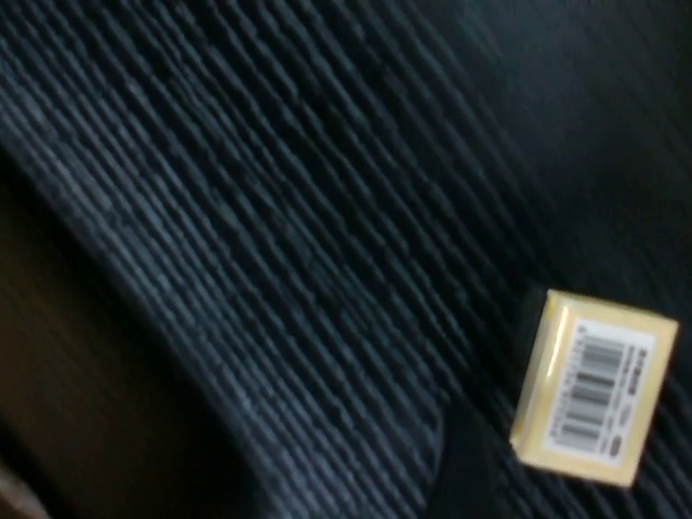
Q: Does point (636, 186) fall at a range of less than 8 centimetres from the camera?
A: no
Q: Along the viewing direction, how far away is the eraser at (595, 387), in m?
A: 0.129 metres, roughly.
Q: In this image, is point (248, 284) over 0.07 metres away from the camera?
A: yes
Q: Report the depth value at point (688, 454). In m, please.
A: Somewhere near 0.137 metres.
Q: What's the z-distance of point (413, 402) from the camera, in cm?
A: Approximately 13.7 centimetres.
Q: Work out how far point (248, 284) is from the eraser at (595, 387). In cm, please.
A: Best guess: 7.2 centimetres.
